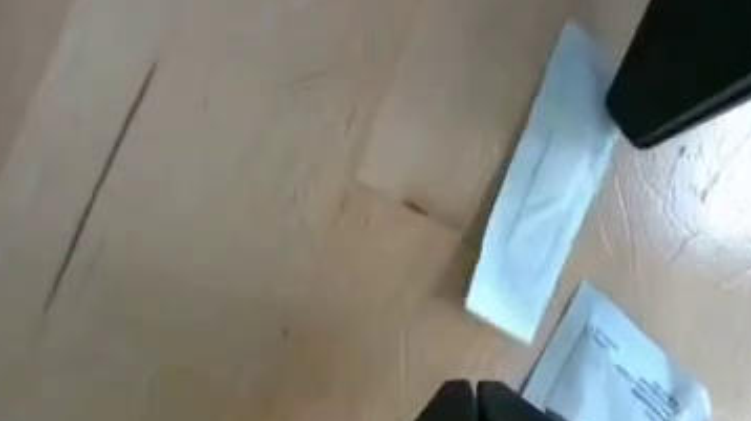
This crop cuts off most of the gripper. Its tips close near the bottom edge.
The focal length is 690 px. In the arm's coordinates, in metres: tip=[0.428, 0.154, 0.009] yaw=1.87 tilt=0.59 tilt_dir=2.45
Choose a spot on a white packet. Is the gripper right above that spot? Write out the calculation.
White packet: at (621, 394)
Spot straight below the gripper: (435, 398)
Gap right in the picture ≈ 0.048 m
Gap up in the picture ≈ -0.003 m
Picture right, in the arm's axes = (cos(yaw), sin(yaw)) = (cos(1.87), sin(1.87)) = (-0.295, 0.956)
Picture up, in the arm's axes = (-sin(yaw), cos(yaw)) = (-0.956, -0.295)
Move = gap right × picture right + gap up × picture up = 0.048 × (-0.295, 0.956) + (-0.003) × (-0.956, -0.295) = (-0.011, 0.047) m
Goal = tip + move = (0.428, 0.154) + (-0.011, 0.047) = (0.417, 0.201) m
Length of the move = √((-0.011)² + 0.047²) = 0.048 m
Lined up (within 0.02 m)? 0.048 ≥ 0.02, so no
